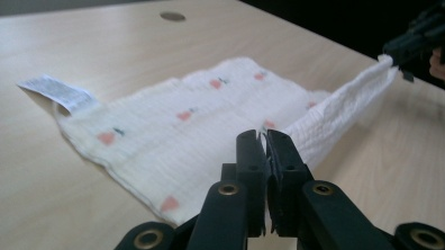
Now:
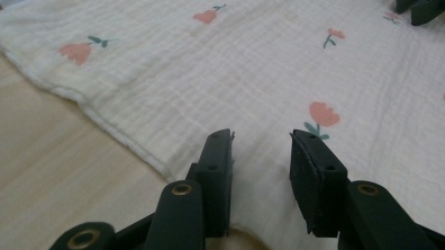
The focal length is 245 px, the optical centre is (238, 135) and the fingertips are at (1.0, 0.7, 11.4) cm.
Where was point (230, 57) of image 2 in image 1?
[196, 141]
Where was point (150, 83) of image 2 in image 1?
[145, 156]
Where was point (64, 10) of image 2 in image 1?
[102, 114]
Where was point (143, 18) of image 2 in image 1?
[146, 117]
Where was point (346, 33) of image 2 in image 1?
[277, 124]
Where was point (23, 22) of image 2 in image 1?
[80, 121]
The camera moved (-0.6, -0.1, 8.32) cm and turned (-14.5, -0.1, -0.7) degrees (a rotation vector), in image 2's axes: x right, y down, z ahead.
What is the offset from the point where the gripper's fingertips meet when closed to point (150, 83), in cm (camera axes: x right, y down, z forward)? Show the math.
Same point in image 1: (145, 156)
Lens distortion: too large to triangulate
Estimated depth ≈ 13.0 cm
Right of the camera = (x − centre x) × depth / focal length = (150 − 238) × 13.0 / 245 = -4.7 cm
Down from the camera = (y − centre y) × depth / focal length = (83 − 135) × 13.0 / 245 = -2.8 cm
Offset = (right, down, depth) − fingertips = (-4.7, -2.8, 13.0) − (1.0, 0.7, 11.4) = (-5.7, -3.5, 1.6) cm
Between the fingers? no
